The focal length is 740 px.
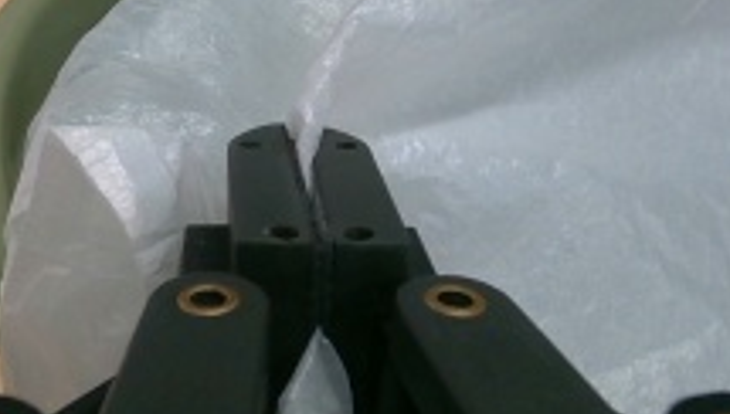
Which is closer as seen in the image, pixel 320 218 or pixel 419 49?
pixel 320 218

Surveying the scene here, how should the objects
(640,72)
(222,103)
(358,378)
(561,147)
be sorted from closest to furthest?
(358,378), (222,103), (561,147), (640,72)

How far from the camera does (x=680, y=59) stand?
0.599 ft

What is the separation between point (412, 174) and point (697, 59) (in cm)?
8.7

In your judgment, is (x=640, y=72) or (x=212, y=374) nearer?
(x=212, y=374)

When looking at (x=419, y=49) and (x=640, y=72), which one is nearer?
(x=419, y=49)

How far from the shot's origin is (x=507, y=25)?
15.5 cm

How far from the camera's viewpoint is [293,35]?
0.491 feet

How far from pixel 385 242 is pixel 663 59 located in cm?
12.0

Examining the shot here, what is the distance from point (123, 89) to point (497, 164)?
71 mm

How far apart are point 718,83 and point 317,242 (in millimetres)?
132

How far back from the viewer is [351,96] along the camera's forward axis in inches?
5.32

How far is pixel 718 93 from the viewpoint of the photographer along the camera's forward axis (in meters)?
0.18

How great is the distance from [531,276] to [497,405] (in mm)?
75

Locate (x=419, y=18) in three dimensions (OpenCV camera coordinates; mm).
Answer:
(10, -36, 144)

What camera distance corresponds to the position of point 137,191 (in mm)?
104

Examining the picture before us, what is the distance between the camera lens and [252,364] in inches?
2.61

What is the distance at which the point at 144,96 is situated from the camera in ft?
0.41

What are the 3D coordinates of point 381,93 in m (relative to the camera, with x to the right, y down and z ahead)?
(0.003, -0.021, 0.138)

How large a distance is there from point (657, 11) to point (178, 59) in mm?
111

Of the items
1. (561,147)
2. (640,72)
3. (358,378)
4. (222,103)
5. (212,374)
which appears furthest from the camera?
(640,72)

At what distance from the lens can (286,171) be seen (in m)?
0.10

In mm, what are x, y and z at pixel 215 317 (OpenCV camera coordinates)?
(-15, 11, 73)
